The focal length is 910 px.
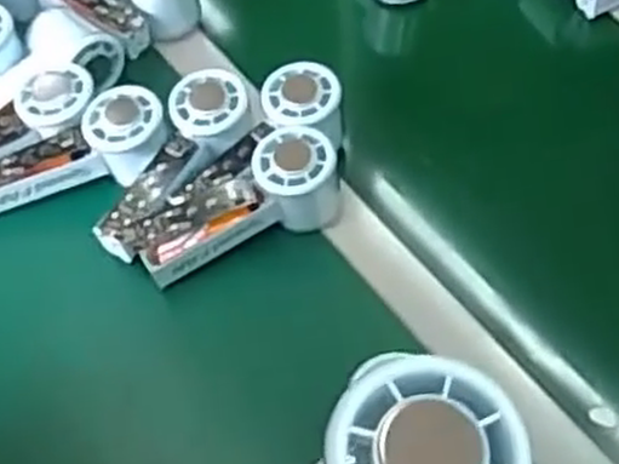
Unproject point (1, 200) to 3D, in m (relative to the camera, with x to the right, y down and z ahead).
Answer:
(-0.224, -0.023, 0.674)

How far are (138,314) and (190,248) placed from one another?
120 millimetres

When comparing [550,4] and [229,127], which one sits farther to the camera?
[550,4]

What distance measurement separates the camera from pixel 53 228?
735 millimetres

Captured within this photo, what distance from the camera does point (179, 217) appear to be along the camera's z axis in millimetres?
636

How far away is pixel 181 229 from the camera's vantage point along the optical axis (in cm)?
63.1

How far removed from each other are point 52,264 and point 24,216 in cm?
4.4

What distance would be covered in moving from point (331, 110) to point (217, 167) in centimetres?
9.2

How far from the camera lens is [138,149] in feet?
2.196

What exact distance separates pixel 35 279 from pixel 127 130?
0.163m

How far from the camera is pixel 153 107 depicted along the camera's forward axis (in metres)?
0.660

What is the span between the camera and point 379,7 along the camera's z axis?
0.822m

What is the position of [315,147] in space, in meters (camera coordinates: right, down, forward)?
(0.004, -0.059, 0.636)

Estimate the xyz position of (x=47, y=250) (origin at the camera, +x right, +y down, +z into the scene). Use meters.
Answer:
(-0.208, 0.014, 0.737)

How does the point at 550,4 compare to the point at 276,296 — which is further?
the point at 550,4

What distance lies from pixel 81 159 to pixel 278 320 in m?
0.187

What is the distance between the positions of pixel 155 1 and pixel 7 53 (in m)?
0.122

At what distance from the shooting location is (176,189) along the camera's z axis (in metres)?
0.658

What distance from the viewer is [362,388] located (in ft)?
0.878

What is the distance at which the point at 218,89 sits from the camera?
0.667 meters
